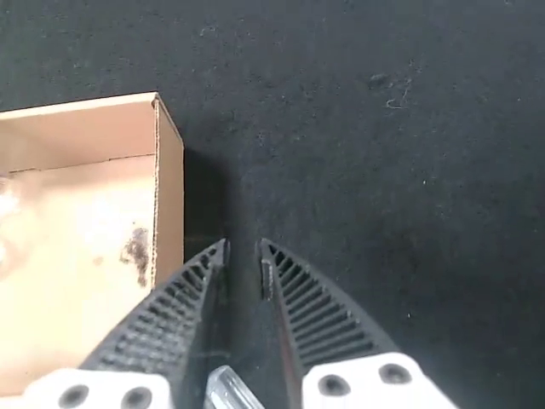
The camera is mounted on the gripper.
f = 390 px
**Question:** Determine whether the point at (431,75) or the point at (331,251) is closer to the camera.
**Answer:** It's the point at (331,251).

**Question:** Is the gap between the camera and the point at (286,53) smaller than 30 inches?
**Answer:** yes

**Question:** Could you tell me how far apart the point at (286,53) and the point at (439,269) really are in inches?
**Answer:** approx 7.1 inches

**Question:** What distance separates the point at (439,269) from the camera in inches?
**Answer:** Roughly 8.0 inches from the viewpoint.

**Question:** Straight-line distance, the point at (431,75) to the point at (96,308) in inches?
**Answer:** 9.9 inches or so.

